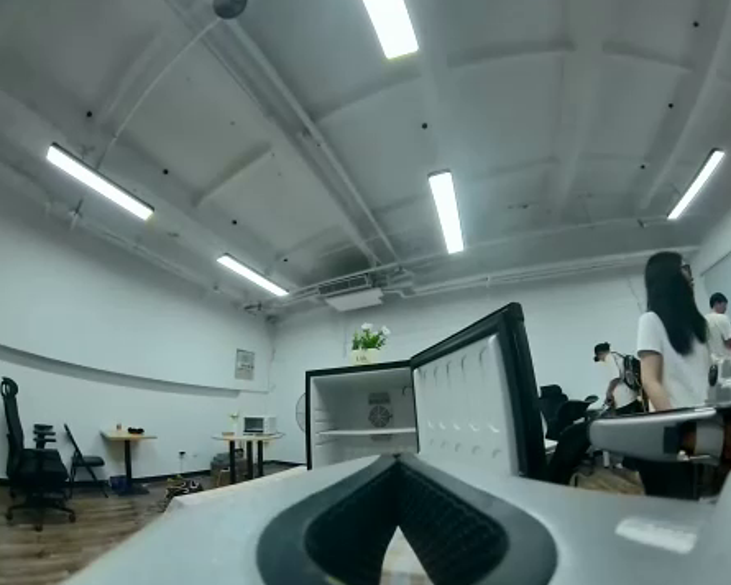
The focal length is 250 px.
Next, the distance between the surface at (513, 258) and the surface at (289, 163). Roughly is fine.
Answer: 3.5 meters.
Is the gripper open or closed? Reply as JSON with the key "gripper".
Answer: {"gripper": "closed"}
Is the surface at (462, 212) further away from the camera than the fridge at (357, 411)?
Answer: Yep.
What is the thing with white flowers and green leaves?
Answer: A potted plant
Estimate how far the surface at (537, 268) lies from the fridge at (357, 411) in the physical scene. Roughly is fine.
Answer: 3.3 meters.
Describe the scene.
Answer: A wide-angle view shows a white-walled room with long ceiling lights, seen from just behind a gripper. A small fridge stands ahead with its door open and a potted plant on top. There are people on the right, and chairs and small tables on the left.
